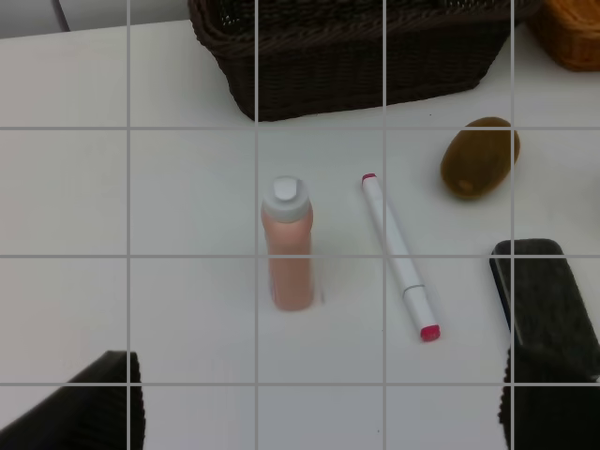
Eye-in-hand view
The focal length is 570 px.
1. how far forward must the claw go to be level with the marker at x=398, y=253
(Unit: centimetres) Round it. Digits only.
30
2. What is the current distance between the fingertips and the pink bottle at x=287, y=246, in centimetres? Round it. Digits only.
24
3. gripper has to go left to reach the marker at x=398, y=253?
No.
